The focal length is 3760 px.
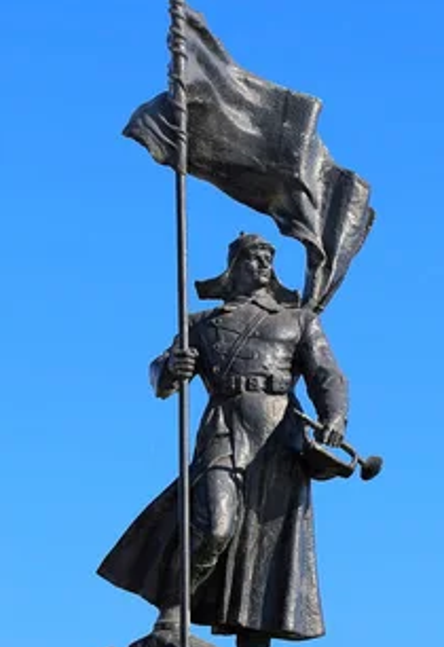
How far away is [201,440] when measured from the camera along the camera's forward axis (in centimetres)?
3530

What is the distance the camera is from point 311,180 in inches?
1457

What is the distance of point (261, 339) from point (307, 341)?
0.46m

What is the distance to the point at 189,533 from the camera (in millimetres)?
34597

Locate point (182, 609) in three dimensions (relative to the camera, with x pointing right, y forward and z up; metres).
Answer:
(-0.35, 34.02, -2.60)

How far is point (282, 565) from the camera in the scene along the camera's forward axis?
34961mm

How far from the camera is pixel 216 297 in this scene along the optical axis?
119 feet

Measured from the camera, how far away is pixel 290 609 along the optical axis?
114ft

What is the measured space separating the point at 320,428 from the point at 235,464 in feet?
2.83

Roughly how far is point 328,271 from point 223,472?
2.75 meters

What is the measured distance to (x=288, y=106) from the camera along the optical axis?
3720 centimetres

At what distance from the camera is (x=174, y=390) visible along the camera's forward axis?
35.1 m

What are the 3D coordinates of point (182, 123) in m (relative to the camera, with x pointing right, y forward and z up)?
(-0.37, 36.04, 1.91)

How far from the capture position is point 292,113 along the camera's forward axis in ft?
122

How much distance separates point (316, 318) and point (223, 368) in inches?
46.2

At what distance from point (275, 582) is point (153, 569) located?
1171mm

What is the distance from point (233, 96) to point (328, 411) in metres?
3.64

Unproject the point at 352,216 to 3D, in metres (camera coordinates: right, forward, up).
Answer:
(1.28, 37.05, 1.05)
